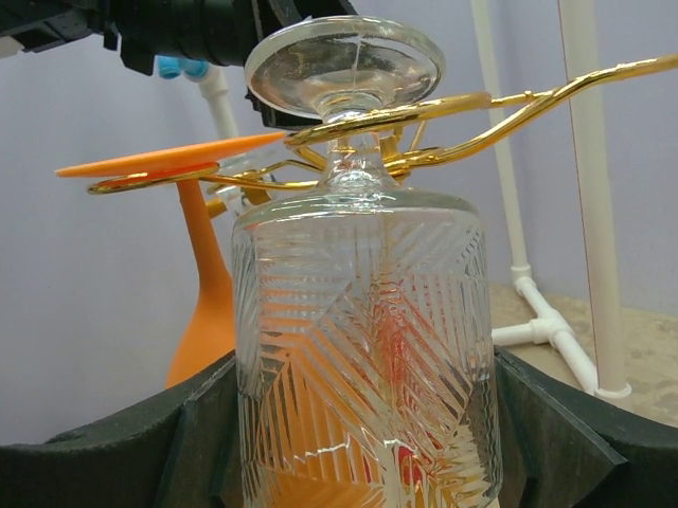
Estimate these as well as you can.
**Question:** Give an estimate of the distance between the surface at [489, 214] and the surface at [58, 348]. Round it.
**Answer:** Roughly 71 centimeters

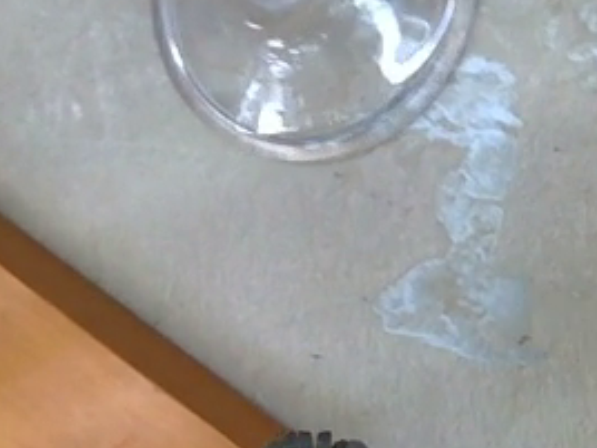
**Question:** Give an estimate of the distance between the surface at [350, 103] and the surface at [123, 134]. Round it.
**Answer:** Roughly 5 centimeters

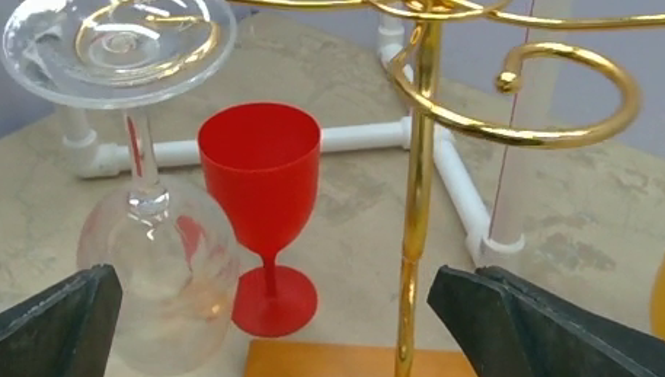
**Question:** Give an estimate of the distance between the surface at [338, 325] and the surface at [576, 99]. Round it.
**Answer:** Roughly 39 centimeters

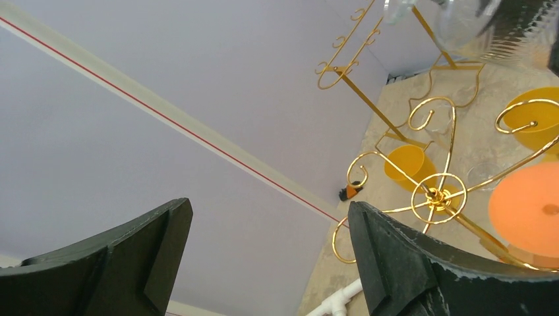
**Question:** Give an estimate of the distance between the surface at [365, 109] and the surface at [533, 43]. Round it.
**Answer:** Roughly 81 centimeters

